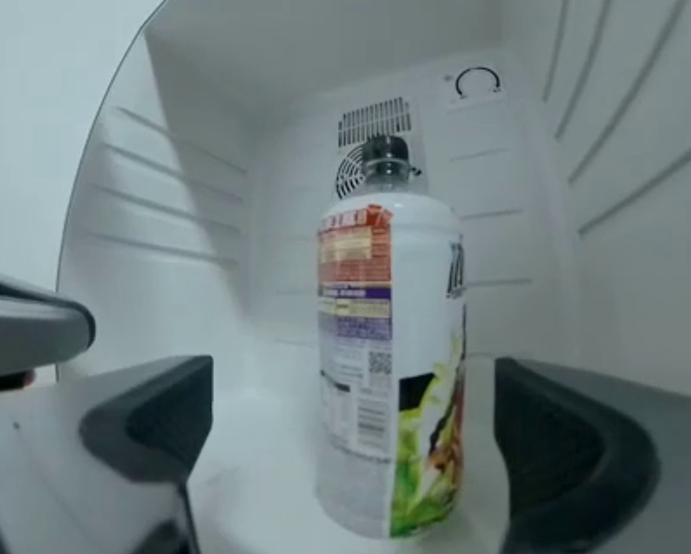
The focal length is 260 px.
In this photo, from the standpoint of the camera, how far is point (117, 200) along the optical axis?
7.06 inches

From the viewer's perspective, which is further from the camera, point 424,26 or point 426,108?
point 426,108

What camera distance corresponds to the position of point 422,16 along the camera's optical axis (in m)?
0.166

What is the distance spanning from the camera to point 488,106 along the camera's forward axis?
0.695 ft

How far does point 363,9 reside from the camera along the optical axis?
165 mm

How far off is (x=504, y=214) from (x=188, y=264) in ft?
1.024

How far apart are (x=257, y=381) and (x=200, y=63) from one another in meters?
0.385

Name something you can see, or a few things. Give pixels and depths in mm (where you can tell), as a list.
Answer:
- fan grille (375, 124): 268 mm
- fridge (651, 138)

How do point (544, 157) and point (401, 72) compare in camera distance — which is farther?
point (401, 72)

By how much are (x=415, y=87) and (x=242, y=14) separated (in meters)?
0.204

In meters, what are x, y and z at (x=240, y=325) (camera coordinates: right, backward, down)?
(-0.127, -0.309, 0.062)

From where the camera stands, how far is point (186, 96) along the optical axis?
8.69 inches

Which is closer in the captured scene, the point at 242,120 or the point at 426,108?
the point at 426,108

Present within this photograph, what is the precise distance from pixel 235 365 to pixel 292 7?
1.272 feet

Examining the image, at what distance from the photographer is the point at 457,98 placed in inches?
8.90

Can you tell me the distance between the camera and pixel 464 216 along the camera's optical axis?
228 millimetres

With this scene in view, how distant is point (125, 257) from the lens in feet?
0.626

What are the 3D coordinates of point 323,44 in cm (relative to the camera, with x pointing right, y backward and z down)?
(-2.3, -20.7, -24.0)
